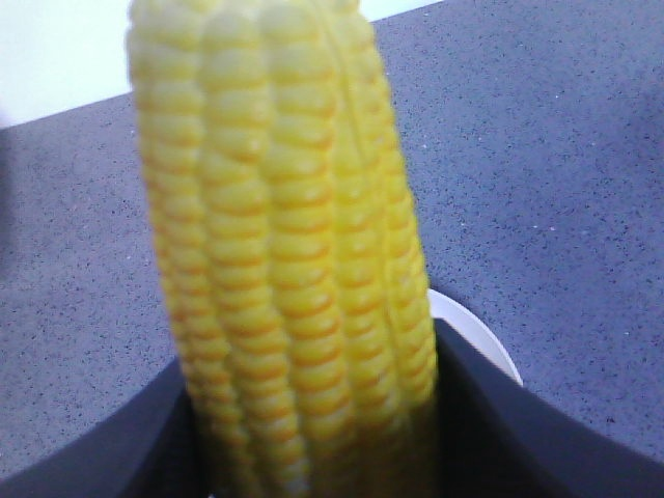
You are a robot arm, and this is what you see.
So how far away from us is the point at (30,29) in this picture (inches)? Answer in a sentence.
The point at (30,29) has a depth from the camera of 17.4 inches.

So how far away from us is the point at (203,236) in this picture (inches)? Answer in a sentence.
The point at (203,236) has a depth from the camera of 3.1 inches.

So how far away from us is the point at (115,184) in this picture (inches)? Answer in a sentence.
The point at (115,184) has a depth from the camera of 19.2 inches.

